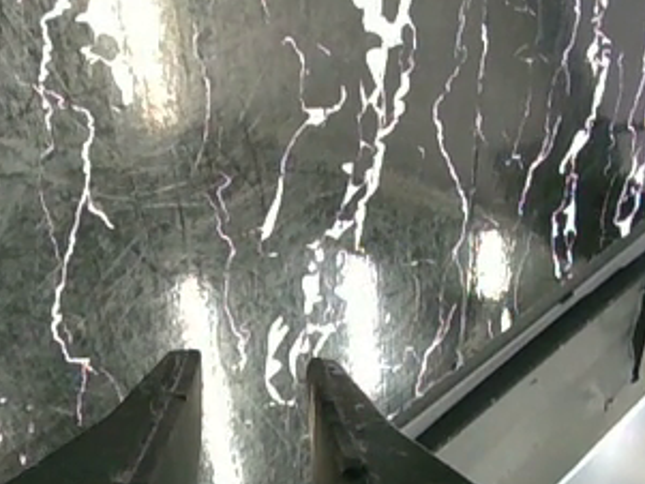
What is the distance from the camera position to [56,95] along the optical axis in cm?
18.3

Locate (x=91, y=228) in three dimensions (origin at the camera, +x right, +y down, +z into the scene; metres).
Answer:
(-0.057, -0.003, 0.203)

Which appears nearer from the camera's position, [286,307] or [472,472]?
[286,307]

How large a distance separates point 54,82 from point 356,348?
6.43 inches

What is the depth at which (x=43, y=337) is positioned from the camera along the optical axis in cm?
20.5

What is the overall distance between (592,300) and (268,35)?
1.013ft

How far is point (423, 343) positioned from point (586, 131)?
0.395ft

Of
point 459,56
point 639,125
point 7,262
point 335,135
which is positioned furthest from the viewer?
point 639,125

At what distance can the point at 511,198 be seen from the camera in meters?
0.348

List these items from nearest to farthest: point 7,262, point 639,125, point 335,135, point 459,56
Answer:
point 7,262 < point 335,135 < point 459,56 < point 639,125

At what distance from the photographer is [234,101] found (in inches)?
8.70

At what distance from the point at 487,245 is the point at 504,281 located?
0.031 m

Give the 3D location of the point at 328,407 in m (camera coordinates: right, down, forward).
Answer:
(0.001, 0.023, 0.116)

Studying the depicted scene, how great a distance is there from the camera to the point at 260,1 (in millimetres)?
215

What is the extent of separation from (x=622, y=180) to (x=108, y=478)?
0.382 metres

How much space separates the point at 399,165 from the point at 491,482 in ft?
0.752

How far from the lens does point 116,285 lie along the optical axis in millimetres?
215

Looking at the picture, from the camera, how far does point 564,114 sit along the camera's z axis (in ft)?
1.160

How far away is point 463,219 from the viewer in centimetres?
32.8

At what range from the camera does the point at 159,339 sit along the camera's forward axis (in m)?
0.233

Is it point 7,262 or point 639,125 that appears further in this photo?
point 639,125

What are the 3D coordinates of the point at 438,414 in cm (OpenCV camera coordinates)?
(5.1, 7.7, 37.7)

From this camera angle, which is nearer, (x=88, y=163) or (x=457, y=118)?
(x=88, y=163)
